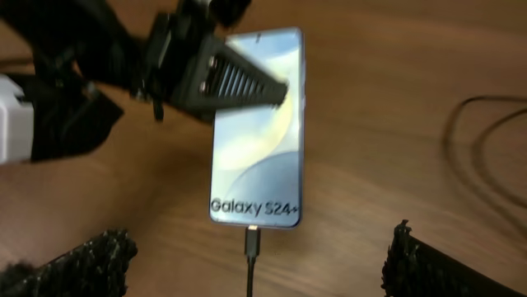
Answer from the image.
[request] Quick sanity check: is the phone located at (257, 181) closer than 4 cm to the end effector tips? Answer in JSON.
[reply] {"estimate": false}
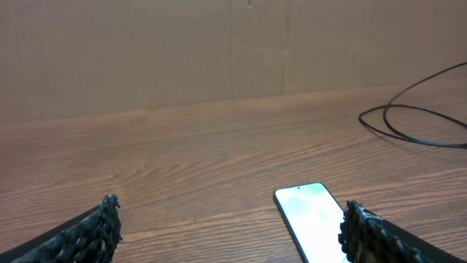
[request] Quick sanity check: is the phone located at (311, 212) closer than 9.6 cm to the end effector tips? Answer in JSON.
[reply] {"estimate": false}
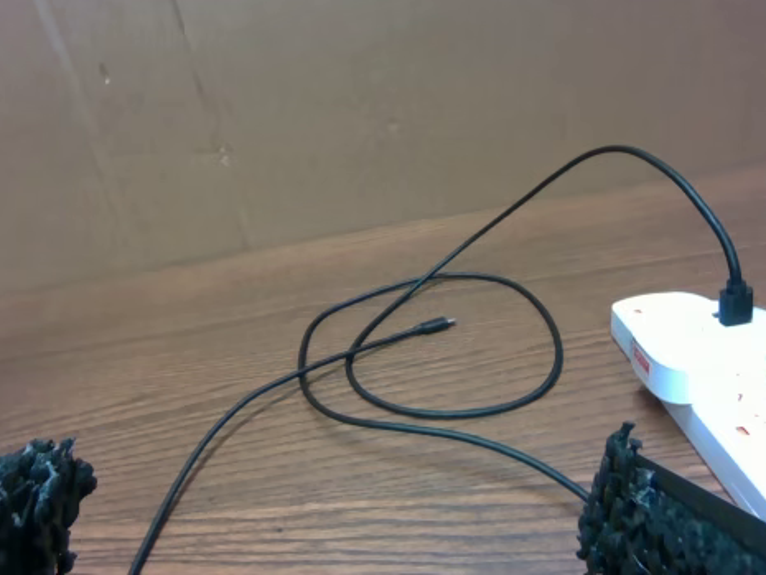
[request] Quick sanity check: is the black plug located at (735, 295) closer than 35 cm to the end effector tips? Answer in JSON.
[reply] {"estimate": true}
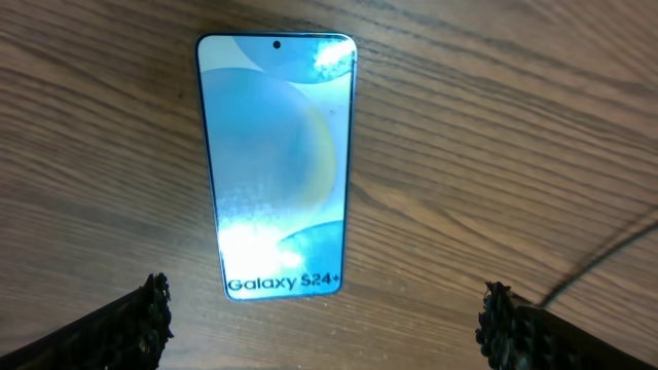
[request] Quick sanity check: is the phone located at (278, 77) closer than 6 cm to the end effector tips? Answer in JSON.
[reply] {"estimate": false}
